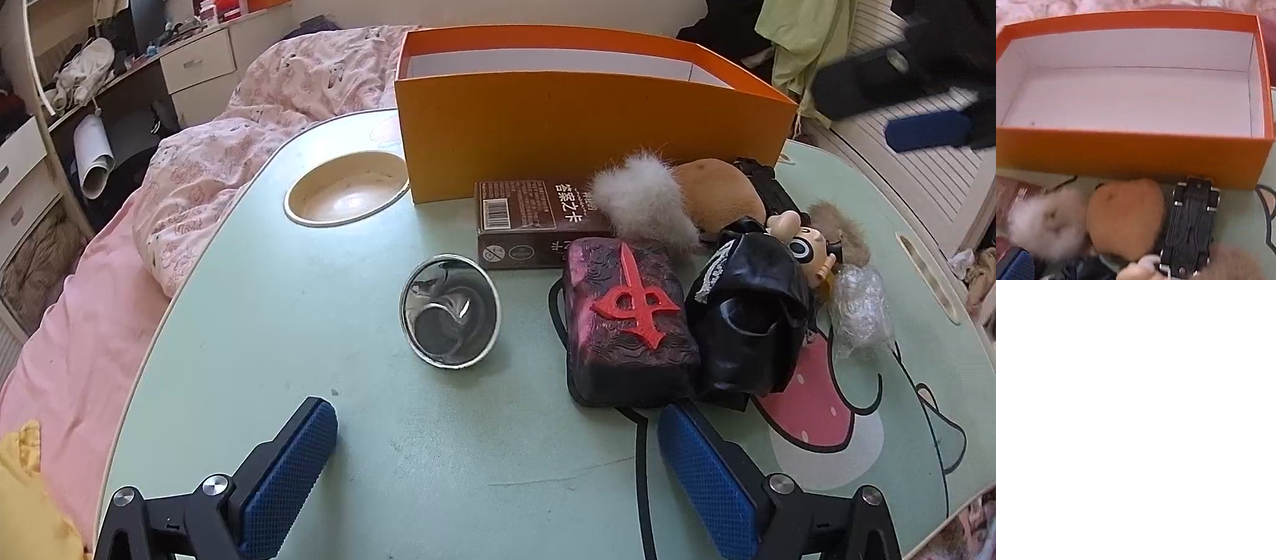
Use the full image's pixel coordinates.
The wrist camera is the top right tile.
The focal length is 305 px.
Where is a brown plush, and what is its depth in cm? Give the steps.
Position in the image: (1124, 215)
Edge pixels: (1085, 220), (1165, 220)
Size in pixels = 1165 - 1085 = 80 px
Actual size ≈ 5.2 cm
Distance = focal length × actual size / size in pixels = 305 × 5.2 / 80 = 19.8 cm
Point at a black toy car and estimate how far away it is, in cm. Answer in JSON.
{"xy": [1191, 225], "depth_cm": 18.5}
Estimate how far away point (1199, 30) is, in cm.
24.1
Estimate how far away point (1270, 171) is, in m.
0.225
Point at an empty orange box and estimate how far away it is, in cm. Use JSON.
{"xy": [1112, 146], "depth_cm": 18.4}
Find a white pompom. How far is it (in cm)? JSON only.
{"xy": [1047, 221], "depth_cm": 18.2}
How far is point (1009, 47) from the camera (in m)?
0.264
